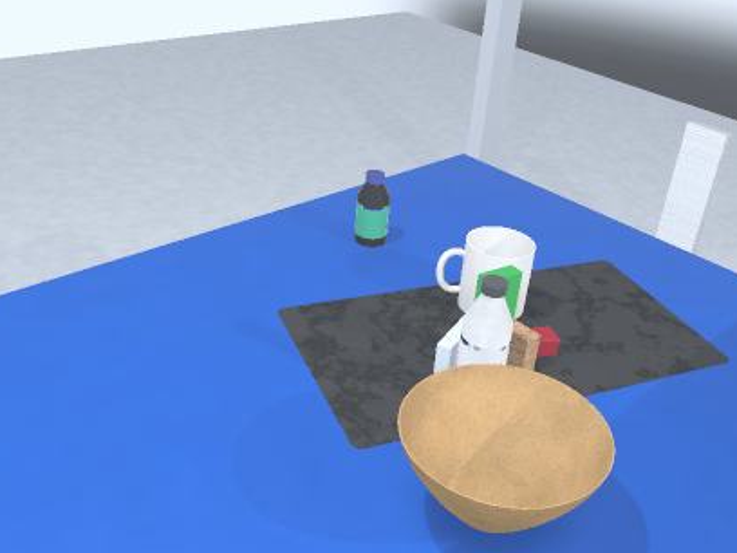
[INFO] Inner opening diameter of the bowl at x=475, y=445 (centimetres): 21.3
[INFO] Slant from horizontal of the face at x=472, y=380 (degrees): 67
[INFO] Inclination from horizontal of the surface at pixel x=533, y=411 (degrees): 59
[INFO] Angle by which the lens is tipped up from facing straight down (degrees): 60
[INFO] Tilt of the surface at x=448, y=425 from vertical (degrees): 35
